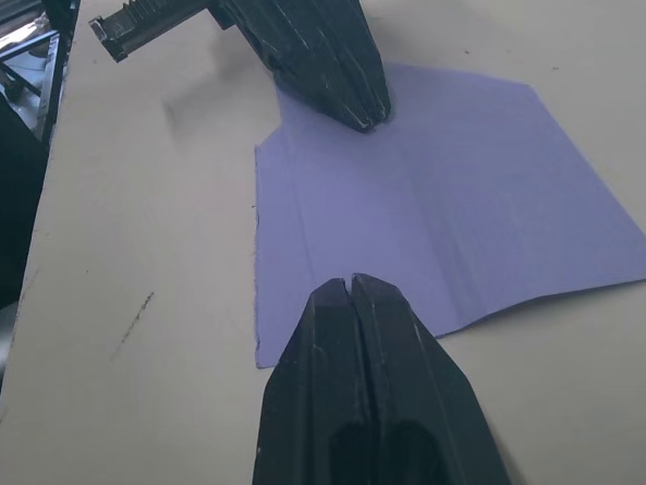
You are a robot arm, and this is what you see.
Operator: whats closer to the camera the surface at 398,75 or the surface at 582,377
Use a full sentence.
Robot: Of the surface at 582,377 and the surface at 398,75, the one nearer the lens is the surface at 582,377.
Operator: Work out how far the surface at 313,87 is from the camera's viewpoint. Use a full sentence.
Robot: The surface at 313,87 sits 13.1 cm from the camera.
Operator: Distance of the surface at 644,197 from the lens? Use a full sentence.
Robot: Judging by eye, the surface at 644,197 is 10.3 cm from the camera.
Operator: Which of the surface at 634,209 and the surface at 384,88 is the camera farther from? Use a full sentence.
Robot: Of the surface at 634,209 and the surface at 384,88, the one with the larger depth is the surface at 384,88.
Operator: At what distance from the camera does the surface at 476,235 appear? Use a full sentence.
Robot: Measured from the camera, the surface at 476,235 is 10.5 cm away.
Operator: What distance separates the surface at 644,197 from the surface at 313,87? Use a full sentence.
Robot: The real-world distance between the surface at 644,197 and the surface at 313,87 is approximately 9.3 cm.
